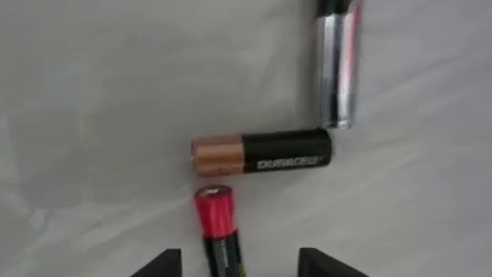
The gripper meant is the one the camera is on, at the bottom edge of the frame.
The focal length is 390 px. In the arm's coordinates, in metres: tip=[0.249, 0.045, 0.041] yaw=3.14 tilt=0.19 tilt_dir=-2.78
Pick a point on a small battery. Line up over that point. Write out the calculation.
Small battery: pixel (213, 199)
Spot straight below the gripper: (214, 229)
Offset right in the image ≈ 0.000 m
Offset up in the image ≈ 0.011 m
Image right, in the arm's axes = (cos(yaw), sin(yaw)) = (cos(3.14), sin(3.14)) = (-1.000, 0.002)
Image up, in the arm's axes = (-sin(yaw), cos(yaw)) = (-0.002, -1.000)
Move = offset right * image right + offset up * image up = 0.000 * (-1.000, 0.002) + 0.011 * (-0.002, -1.000) = (0.000, -0.011) m
New position = tip + move = (0.249, 0.045) + (0.000, -0.011) = (0.249, 0.034) m
Length of the move = sqrt(0.000^2 + (-0.011)^2) = 0.011 m
Lined up before the move (within 0.02 m)? 0.011 < 0.02, so yes
